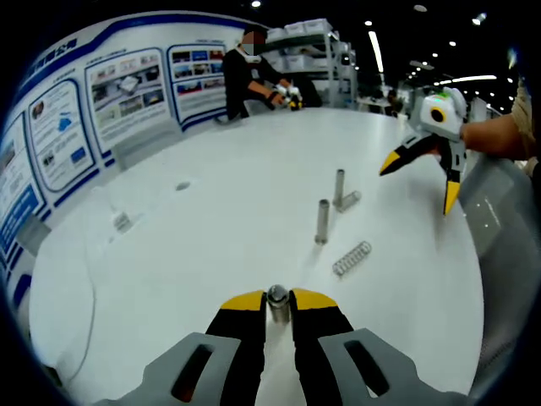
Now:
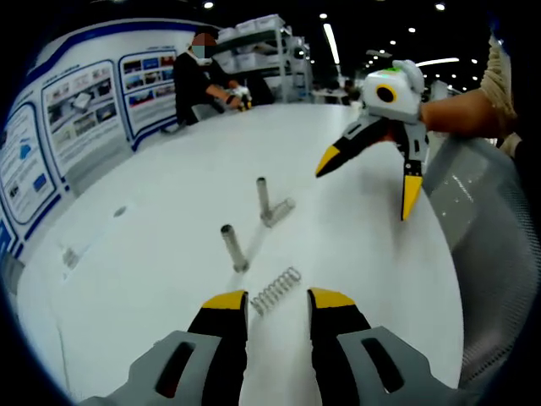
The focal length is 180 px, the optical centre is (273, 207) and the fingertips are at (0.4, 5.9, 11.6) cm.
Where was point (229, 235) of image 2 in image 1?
[325, 207]
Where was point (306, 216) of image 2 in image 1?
[369, 207]
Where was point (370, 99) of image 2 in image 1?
[425, 118]
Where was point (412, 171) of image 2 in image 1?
[452, 178]
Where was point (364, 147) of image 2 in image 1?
[416, 156]
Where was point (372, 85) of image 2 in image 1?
[427, 107]
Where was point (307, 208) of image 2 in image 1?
[369, 201]
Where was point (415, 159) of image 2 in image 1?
[455, 169]
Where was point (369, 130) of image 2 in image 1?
[422, 143]
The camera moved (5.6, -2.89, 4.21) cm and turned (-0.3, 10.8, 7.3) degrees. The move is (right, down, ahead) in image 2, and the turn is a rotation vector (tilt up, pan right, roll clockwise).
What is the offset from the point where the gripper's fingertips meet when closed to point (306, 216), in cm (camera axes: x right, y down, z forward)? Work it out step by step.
Same point in image 1: (369, 207)
Lens distortion: too large to triangulate
Depth by eye ≈ 23.7 cm
Right of the camera = (x - centre x) · depth / focal length = (306 - 273) · 23.7 / 180 = 4.3 cm
Down from the camera = (y - centre y) · depth / focal length = (216 - 207) · 23.7 / 180 = 1.2 cm
Offset = (right, down, depth) - fingertips = (4.3, 1.2, 23.7) - (0.4, 5.9, 11.6) = (3.9, -4.7, 12.1) cm
Is that point where the fingertips would close? no
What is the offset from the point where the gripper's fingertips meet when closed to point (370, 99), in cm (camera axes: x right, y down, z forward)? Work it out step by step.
Same point in image 1: (425, 118)
Lens distortion: too large to triangulate
Depth by eye ≈ 17.0 cm
Right of the camera ≈ 12.1 cm
Down from the camera ≈ -13.4 cm
Offset = (right, down, depth) - fingertips = (12.1, -13.4, 17.0) - (0.4, 5.9, 11.6) = (11.7, -19.3, 5.4) cm
Is that point where the fingertips would close? no
